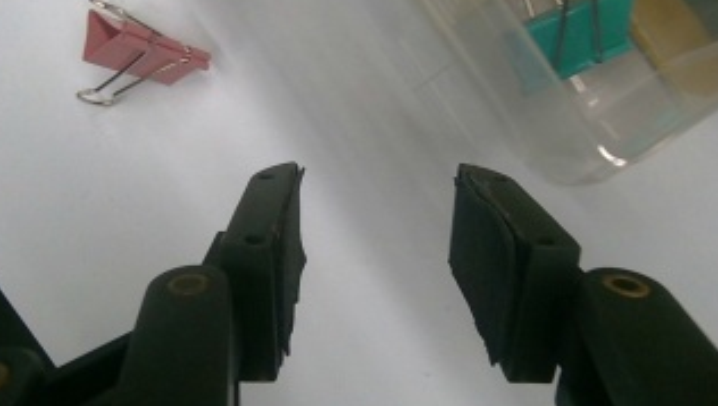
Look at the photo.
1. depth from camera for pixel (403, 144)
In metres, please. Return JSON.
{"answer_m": 0.222}
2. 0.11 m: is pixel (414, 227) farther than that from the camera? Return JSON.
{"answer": true}
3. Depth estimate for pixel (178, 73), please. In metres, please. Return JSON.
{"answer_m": 0.210}
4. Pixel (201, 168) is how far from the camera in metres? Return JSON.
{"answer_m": 0.221}
